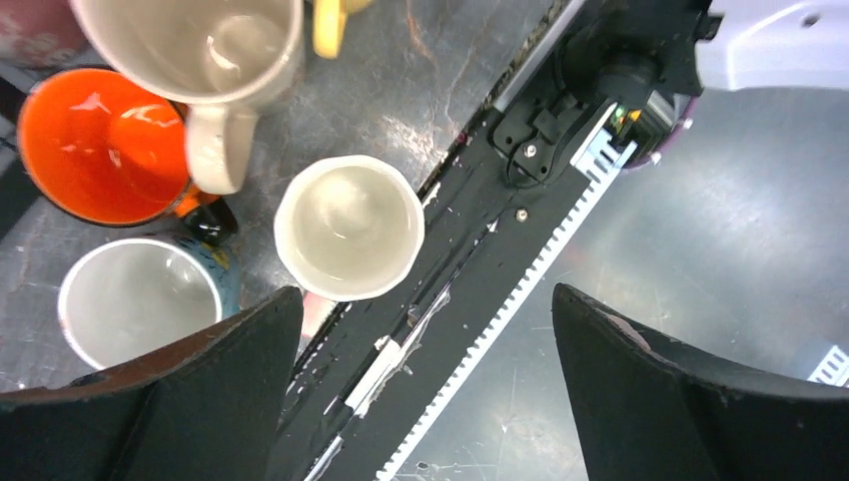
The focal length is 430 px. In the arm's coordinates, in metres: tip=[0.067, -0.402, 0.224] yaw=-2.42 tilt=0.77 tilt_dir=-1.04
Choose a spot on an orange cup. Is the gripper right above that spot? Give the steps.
Orange cup: at (101, 130)
Where the gripper would land: (387, 241)
Error right in the image ~ -0.177 m
Error up in the image ~ 0.073 m
Image right, in the arm's axes = (cos(yaw), sin(yaw)) = (cos(-2.42), sin(-2.42)) = (-0.751, -0.661)
Image up, in the arm's axes = (-sin(yaw), cos(yaw)) = (0.661, -0.751)
Move = error right * image right + error up * image up = -0.177 * (-0.751, -0.661) + 0.073 * (0.661, -0.751) = (0.181, 0.062) m
New position = tip + move = (0.067, -0.402) + (0.181, 0.062) = (0.248, -0.340) m
Distance to move = sqrt(0.181**2 + 0.062**2) = 0.191 m
Lined up (within 0.02 m)? 0.191 >= 0.02, so no
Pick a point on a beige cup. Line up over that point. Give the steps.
Beige cup: at (210, 52)
Where the gripper would land: (387, 241)
Error right in the image ~ -0.119 m
Error up in the image ~ 0.133 m
Image right, in the arm's axes = (cos(yaw), sin(yaw)) = (cos(-2.42), sin(-2.42)) = (-0.751, -0.661)
Image up, in the arm's axes = (-sin(yaw), cos(yaw)) = (0.661, -0.751)
Move = error right * image right + error up * image up = -0.119 * (-0.751, -0.661) + 0.133 * (0.661, -0.751) = (0.177, -0.021) m
New position = tip + move = (0.067, -0.402) + (0.177, -0.021) = (0.244, -0.423) m
Distance to move = sqrt(0.177**2 + (-0.021)**2) = 0.178 m
Lined up already (within 0.02 m)? 0.178 >= 0.02, so no
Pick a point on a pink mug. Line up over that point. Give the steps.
Pink mug: at (42, 39)
Where the gripper would land: (387, 241)
Error right in the image ~ -0.201 m
Error up in the image ~ 0.125 m
Image right, in the arm's axes = (cos(yaw), sin(yaw)) = (cos(-2.42), sin(-2.42)) = (-0.751, -0.661)
Image up, in the arm's axes = (-sin(yaw), cos(yaw)) = (0.661, -0.751)
Move = error right * image right + error up * image up = -0.201 * (-0.751, -0.661) + 0.125 * (0.661, -0.751) = (0.234, 0.039) m
New position = tip + move = (0.067, -0.402) + (0.234, 0.039) = (0.301, -0.363) m
Distance to move = sqrt(0.234**2 + 0.039**2) = 0.237 m
Lined up already (within 0.02 m)? 0.237 >= 0.02, so no
